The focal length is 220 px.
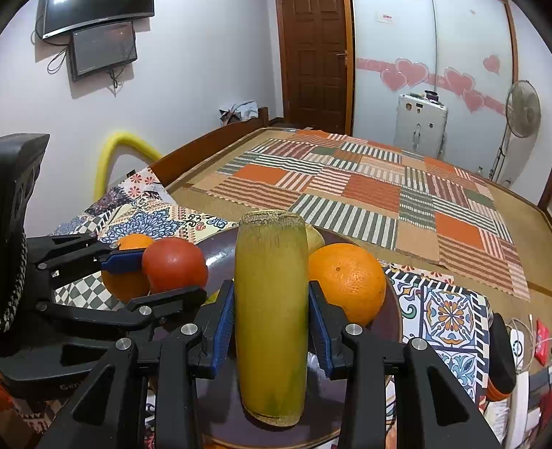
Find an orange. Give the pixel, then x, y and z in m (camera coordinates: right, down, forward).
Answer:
(348,279), at (0.043, 0.032, 0.125)

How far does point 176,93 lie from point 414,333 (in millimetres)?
1698

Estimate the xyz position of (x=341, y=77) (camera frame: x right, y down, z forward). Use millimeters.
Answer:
(726, -1612, 2004)

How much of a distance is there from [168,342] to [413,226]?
24.41 inches

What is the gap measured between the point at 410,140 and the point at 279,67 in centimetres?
181.7

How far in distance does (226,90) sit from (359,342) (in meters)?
2.100

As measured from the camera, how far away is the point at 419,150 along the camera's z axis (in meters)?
1.283

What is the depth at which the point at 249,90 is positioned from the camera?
1997 millimetres

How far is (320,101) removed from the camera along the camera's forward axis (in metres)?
2.302

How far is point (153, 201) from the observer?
1.092 ft

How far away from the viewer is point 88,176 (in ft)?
2.873

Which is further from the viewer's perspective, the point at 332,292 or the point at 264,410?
the point at 332,292

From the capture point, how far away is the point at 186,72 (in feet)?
4.106

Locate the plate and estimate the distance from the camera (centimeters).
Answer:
[393, 319], 13.2 centimeters

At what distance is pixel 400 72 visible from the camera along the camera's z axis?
4.223ft

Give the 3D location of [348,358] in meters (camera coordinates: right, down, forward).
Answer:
(0.026, 0.046, 0.065)

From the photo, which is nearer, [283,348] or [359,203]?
[283,348]

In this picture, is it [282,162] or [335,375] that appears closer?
[335,375]

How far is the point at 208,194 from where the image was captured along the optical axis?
69.1 centimetres
